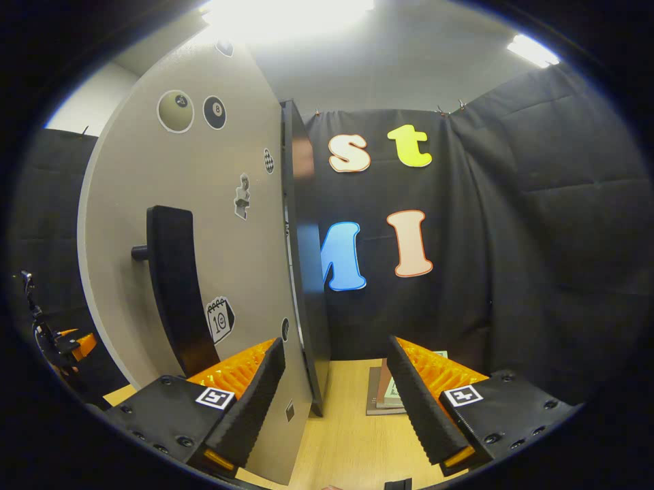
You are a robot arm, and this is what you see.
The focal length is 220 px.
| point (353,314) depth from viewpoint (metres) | 0.834 |
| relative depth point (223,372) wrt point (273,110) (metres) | -0.242 |
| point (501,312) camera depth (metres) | 0.555 |
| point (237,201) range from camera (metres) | 0.220 |
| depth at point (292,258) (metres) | 0.364 |
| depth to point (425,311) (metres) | 0.790 |
